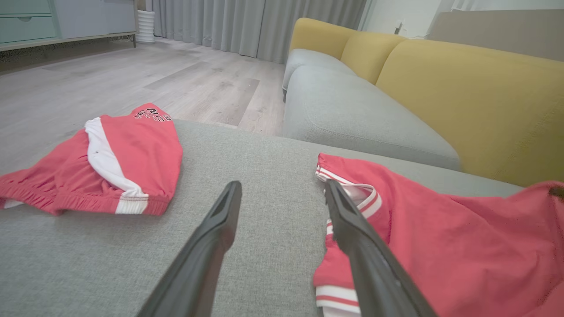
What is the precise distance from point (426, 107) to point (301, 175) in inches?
37.59

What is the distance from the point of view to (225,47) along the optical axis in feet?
11.262

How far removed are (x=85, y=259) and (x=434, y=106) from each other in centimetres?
117.7

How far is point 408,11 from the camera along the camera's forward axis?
186.1 cm

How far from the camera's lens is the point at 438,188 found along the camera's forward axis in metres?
0.376

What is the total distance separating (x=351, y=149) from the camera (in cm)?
64.5

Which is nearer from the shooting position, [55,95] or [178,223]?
[178,223]

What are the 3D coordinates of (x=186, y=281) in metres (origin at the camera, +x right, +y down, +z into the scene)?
(-0.026, 0.031, 0.057)

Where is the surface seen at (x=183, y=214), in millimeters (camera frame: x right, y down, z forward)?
(-104, 50, 226)

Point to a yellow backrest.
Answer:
(462, 88)

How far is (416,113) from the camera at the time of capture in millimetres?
1036

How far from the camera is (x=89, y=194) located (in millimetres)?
202

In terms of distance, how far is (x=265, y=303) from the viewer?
0.173 metres

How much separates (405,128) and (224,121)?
0.965 meters

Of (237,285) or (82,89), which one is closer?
(237,285)

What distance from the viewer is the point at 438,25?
1.459 meters

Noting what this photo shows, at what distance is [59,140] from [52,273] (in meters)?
1.019

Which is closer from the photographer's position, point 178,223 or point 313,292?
point 313,292
